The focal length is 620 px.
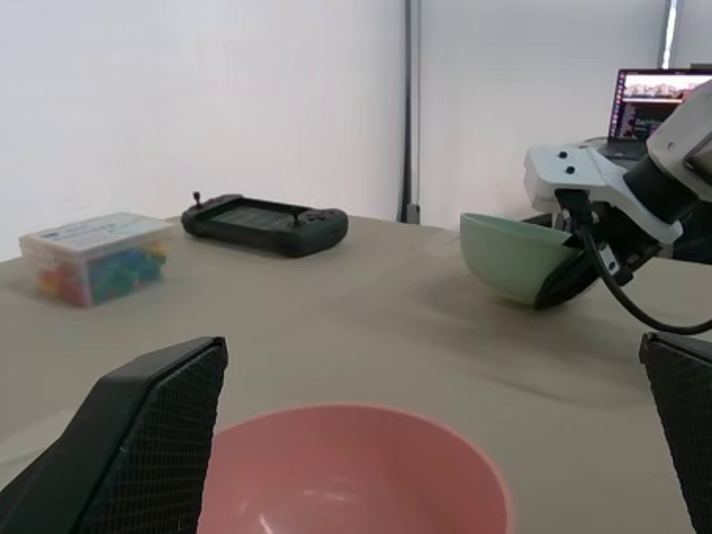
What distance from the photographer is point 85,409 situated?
72 millimetres

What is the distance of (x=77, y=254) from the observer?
0.560 meters

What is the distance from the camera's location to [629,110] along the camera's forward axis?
1.542 m

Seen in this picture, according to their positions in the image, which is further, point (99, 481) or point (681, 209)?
point (681, 209)

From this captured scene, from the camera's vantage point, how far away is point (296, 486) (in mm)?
286

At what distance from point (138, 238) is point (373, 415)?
1.322 feet

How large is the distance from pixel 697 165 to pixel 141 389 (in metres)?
0.409

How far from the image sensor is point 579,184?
41.6 centimetres

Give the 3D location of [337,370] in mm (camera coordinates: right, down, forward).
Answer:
(-13, 74, 439)

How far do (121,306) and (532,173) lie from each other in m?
0.382

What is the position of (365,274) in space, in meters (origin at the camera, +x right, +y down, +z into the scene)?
(0.010, 0.009, 0.640)

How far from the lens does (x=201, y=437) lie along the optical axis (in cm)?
9.0

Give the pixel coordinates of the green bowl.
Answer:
[512,256]

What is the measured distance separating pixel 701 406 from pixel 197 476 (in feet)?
0.233

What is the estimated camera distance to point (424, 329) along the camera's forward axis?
49.5 centimetres

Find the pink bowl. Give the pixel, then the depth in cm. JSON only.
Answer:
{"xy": [330, 526], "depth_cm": 27.5}

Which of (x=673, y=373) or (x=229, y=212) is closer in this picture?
(x=673, y=373)

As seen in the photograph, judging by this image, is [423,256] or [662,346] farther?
[423,256]

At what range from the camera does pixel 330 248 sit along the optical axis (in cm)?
74.0
